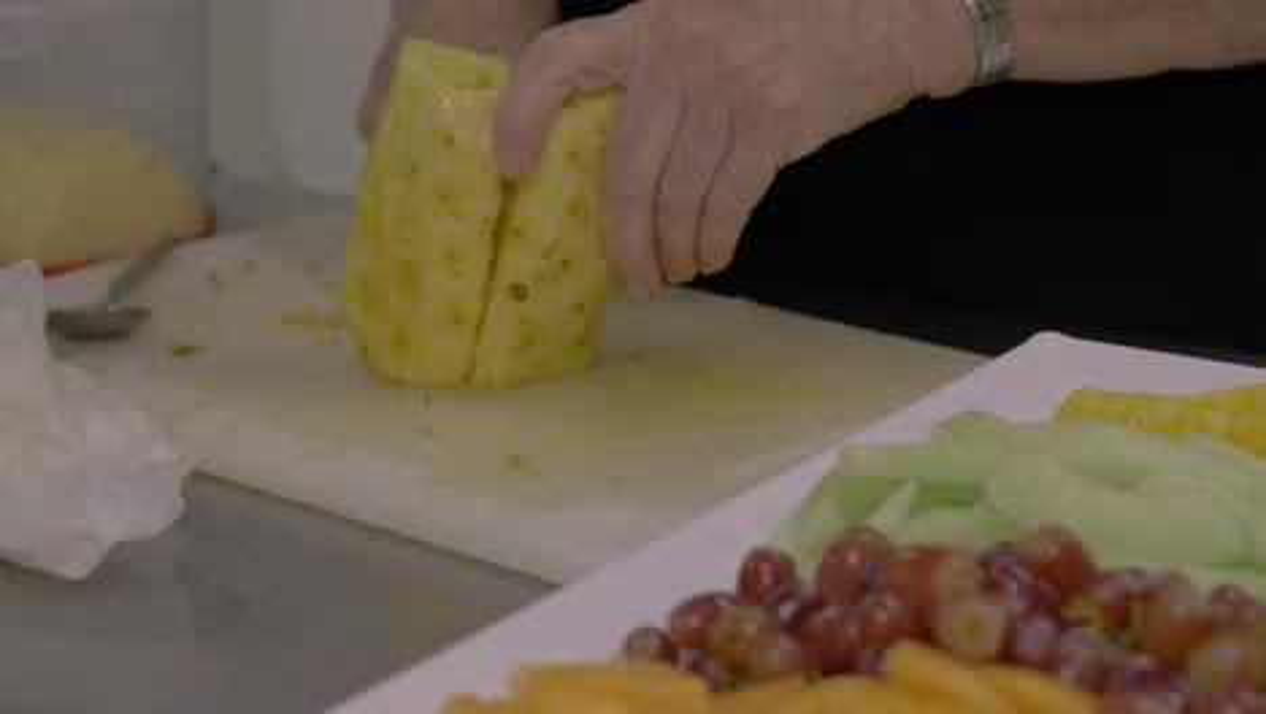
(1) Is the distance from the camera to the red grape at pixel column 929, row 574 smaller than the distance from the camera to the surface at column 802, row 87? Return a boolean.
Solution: True
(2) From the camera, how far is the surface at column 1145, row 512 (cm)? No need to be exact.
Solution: 90 cm.
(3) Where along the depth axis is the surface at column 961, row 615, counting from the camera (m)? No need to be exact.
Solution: 0.81 m.
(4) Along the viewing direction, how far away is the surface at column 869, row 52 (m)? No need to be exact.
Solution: 1.19 m.
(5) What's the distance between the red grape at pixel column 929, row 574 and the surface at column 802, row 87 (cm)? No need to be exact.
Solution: 38 cm.
